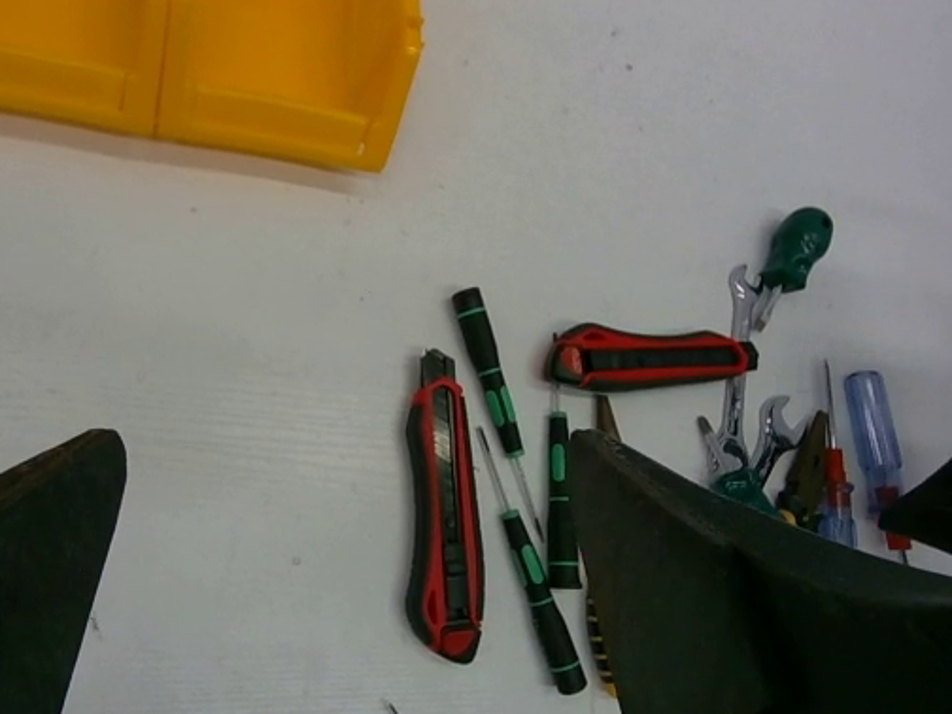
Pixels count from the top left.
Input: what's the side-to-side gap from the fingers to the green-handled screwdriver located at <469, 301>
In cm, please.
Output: 6.0 right
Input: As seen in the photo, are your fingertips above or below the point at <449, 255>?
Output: below
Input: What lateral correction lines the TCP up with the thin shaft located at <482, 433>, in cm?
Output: 6.7 right
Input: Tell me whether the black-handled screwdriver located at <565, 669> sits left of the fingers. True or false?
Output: false
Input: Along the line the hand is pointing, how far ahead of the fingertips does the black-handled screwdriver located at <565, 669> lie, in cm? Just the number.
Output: 3.6
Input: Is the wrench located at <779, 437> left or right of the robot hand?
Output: right
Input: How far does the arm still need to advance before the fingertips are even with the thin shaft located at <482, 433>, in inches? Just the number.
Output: 5.8
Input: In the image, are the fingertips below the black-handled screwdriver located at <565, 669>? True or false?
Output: false
